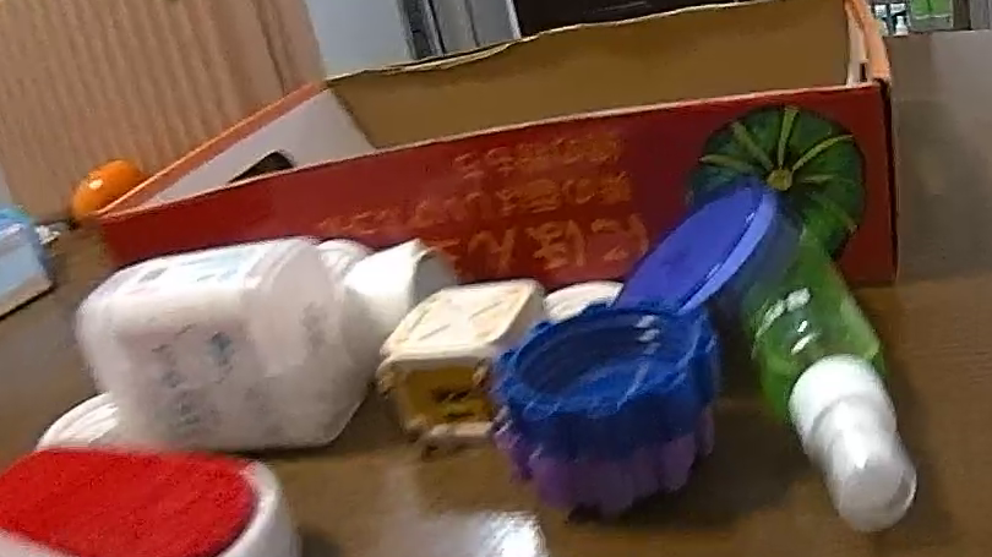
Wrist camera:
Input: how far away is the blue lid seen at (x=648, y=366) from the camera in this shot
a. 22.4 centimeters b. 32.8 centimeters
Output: a
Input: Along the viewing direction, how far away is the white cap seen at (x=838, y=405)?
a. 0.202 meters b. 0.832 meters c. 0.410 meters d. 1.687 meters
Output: a
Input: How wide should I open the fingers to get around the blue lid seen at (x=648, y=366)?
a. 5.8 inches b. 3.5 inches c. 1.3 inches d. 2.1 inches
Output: d
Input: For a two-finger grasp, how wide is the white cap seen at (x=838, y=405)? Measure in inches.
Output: 0.8 inches
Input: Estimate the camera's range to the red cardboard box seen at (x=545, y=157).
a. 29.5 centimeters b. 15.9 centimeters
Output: a
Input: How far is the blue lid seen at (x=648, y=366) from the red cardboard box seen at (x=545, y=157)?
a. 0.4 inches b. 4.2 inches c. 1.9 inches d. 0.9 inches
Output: b
